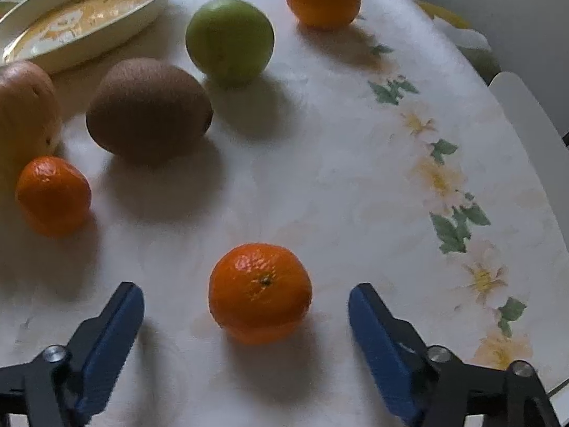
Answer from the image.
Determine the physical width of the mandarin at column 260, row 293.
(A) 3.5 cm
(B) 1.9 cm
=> A
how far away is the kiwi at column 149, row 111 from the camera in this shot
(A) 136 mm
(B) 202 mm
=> A
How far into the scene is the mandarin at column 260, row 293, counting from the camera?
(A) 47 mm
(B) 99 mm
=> B
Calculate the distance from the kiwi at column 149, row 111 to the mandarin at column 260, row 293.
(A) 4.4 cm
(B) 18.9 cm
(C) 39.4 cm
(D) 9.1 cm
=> D
